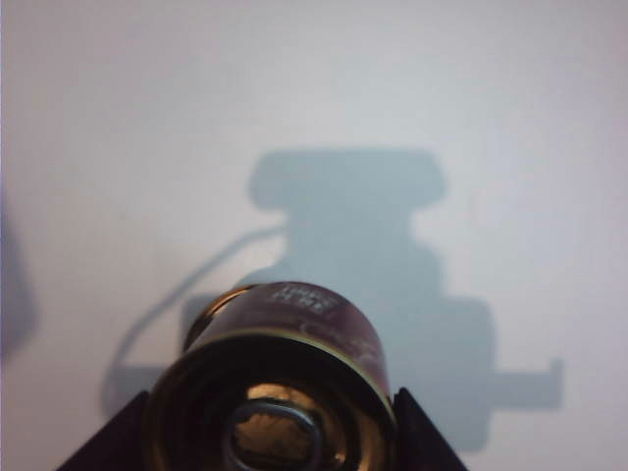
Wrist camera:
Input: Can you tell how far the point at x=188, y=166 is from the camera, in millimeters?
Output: About 202 mm from the camera.
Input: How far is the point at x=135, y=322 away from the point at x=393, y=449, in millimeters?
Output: Approximately 144 mm.
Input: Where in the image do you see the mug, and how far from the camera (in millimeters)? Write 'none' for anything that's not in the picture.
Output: none
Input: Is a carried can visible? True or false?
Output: True
